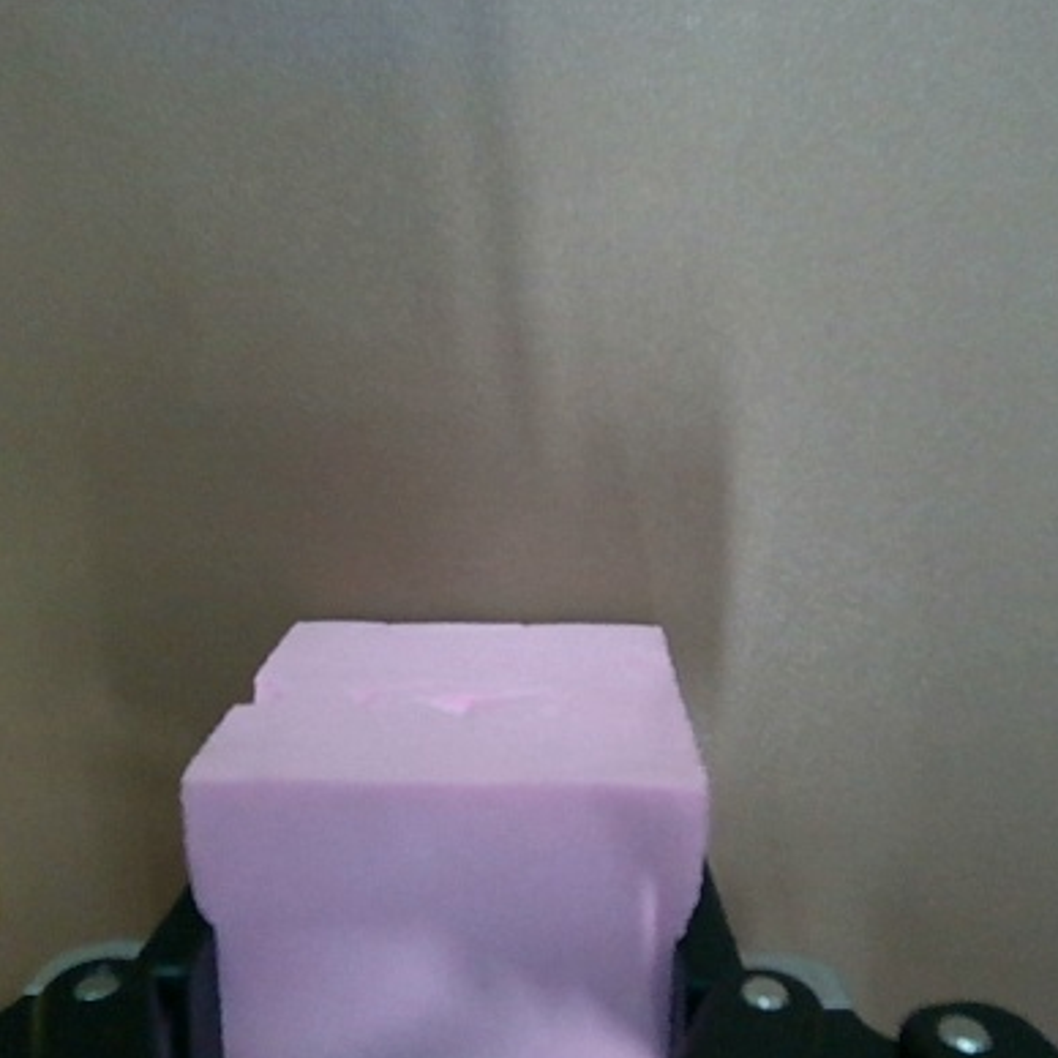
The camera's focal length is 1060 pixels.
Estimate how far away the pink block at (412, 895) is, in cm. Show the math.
Actual size ≈ 5.9 cm
Edge pixels: (197, 895), (696, 895)
Size in the image = 696 - 197 = 499 px
Depth = focal length * actual size / size in the image = 1060 * 5.9 / 499 = 12.5 cm
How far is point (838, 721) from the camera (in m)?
0.18
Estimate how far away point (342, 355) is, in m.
0.17
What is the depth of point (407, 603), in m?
0.18
